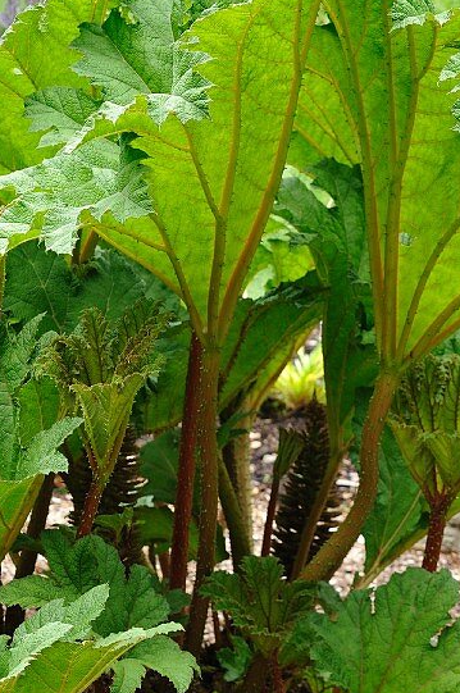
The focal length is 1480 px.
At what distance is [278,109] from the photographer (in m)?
1.64

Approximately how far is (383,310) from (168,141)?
15.7 inches

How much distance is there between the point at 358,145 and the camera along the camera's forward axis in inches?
75.1

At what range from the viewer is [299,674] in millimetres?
2139

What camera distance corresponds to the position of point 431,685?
178 centimetres

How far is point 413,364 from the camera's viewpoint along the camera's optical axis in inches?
73.6

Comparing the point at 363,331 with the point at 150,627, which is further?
the point at 363,331

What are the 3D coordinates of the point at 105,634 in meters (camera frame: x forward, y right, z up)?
(1.69, -0.14, -0.32)

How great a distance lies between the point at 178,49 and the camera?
1599 mm

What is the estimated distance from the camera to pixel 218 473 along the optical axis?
2022 mm

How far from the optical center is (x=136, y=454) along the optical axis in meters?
2.07

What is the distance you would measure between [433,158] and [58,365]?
1.63 ft

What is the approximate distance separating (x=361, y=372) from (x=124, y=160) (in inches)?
22.7

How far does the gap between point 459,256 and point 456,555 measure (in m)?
1.98

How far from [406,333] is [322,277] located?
207mm

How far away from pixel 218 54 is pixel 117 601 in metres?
0.63

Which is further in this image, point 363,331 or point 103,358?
point 363,331

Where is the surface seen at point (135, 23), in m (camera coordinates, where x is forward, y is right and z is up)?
(1.66, -0.11, 0.37)

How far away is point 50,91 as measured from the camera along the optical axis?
5.72ft

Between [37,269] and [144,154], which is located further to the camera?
[37,269]

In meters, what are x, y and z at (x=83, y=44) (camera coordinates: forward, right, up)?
(1.65, -0.16, 0.34)
